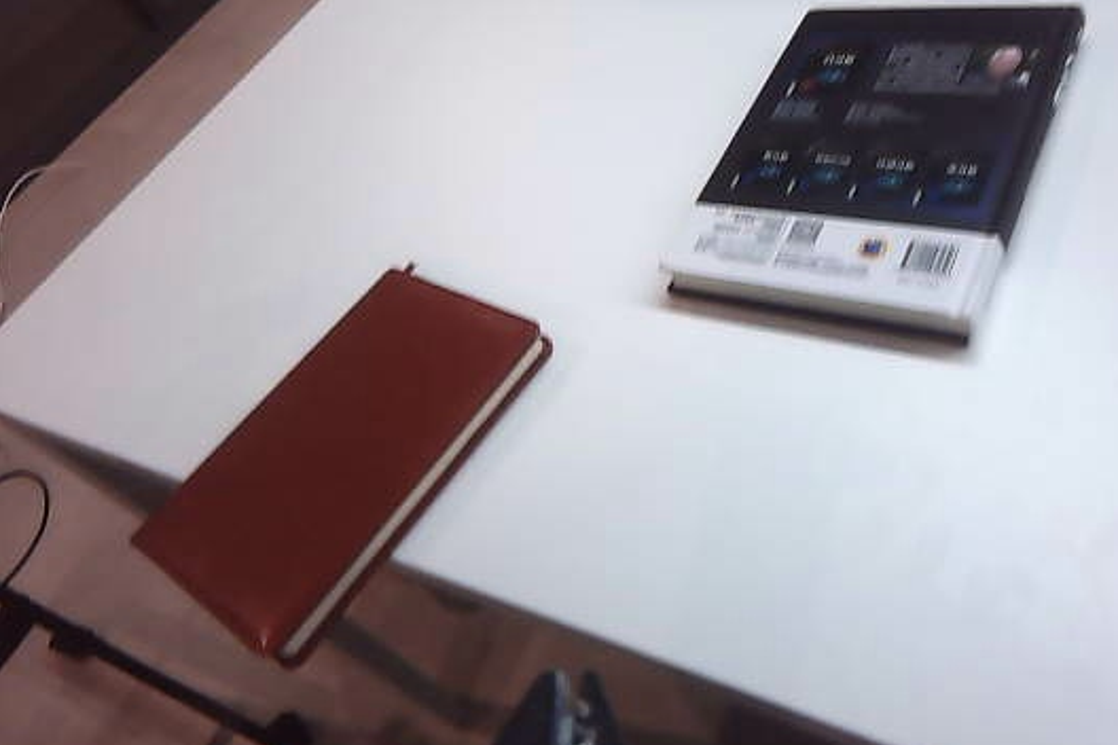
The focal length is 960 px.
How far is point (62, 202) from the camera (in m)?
2.587
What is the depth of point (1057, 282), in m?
0.482
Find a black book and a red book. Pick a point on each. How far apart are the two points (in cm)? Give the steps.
Black book: pixel (884, 155), depth: about 54.7 cm
Red book: pixel (344, 453), depth: about 53.2 cm
Difference across the image: about 34.5 cm
Depth difference = 54.7 - 53.2 = 1.5 cm
Distance = sqrt(difference across the image^2 + depth difference^2) = sqrt(34.5^2 + 1.5^2) = 34.5 cm
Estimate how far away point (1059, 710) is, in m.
0.359
